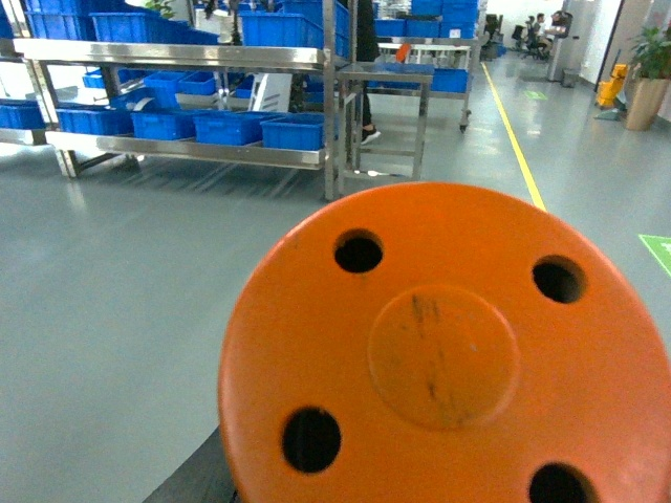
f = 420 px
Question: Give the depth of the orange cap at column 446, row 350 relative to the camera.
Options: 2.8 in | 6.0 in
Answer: 2.8 in

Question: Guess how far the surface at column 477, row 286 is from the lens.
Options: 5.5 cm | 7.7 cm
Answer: 7.7 cm

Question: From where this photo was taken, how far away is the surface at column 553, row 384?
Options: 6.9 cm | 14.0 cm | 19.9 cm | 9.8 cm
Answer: 6.9 cm

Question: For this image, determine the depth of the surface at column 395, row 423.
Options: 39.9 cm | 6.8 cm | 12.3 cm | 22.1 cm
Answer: 6.8 cm

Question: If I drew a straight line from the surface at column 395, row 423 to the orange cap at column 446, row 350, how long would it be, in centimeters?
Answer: 1.5 cm

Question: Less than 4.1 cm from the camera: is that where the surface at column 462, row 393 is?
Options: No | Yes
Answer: No

